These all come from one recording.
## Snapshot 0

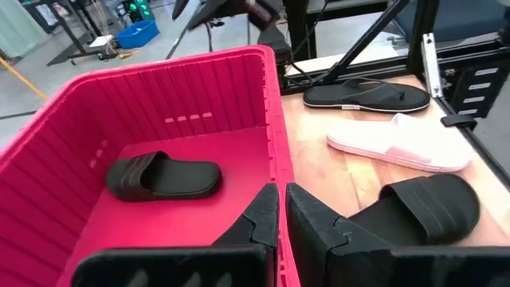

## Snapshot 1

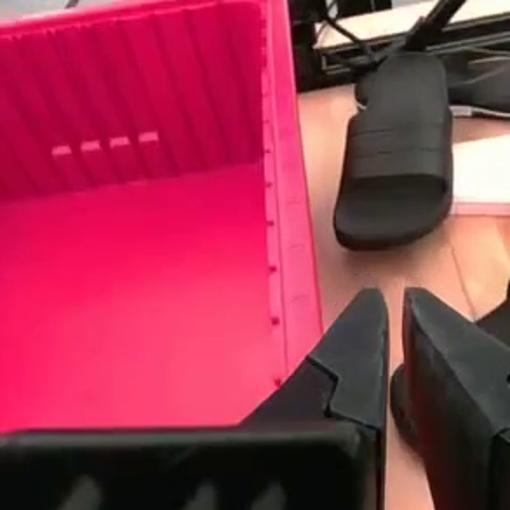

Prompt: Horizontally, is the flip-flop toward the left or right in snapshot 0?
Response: Left.

